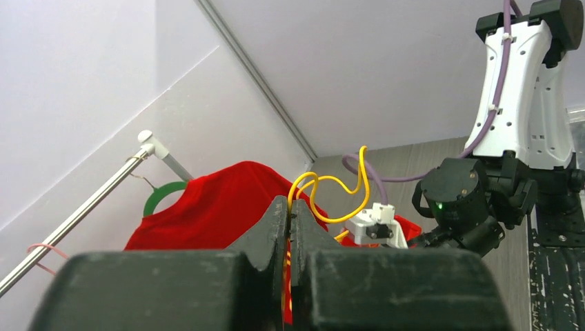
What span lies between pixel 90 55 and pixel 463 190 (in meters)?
0.823

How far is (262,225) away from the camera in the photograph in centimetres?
10.3

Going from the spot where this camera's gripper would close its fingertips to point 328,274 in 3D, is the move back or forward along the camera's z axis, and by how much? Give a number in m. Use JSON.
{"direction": "back", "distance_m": 0.116}

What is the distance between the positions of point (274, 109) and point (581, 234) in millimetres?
921

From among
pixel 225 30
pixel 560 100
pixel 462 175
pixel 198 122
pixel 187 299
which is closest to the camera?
pixel 187 299

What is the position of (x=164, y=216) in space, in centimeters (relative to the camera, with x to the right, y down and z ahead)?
(-26.5, 10.1, 61.7)

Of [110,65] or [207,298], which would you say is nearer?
[207,298]

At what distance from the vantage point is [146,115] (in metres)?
0.789

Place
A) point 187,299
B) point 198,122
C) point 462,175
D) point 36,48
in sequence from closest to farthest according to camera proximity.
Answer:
1. point 187,299
2. point 462,175
3. point 36,48
4. point 198,122

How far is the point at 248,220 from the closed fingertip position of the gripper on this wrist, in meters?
0.582

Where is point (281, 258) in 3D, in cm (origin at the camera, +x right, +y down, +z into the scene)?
(-0.3, 2.6, 8.3)

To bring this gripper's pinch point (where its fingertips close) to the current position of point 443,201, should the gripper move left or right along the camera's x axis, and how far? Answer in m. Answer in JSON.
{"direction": "right", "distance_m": 0.155}

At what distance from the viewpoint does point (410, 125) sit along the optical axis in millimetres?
976

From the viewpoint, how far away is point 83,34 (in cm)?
69.6

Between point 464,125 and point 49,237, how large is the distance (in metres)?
1.033

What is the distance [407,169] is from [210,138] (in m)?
0.619

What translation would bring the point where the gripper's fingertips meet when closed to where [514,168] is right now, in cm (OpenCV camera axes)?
(25.9, -1.6, 19.0)

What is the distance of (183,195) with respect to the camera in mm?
629

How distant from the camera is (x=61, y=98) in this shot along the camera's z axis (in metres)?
0.655

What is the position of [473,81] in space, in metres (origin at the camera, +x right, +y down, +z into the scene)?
(0.488, -0.233, 0.795)

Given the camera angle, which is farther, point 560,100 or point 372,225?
point 560,100

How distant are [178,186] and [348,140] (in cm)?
69.8

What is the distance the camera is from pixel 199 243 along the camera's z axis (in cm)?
66.6

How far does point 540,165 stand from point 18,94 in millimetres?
1010

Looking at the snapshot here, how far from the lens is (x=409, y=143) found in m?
1.014

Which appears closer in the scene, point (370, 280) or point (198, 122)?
point (370, 280)

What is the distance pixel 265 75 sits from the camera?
42.45 inches
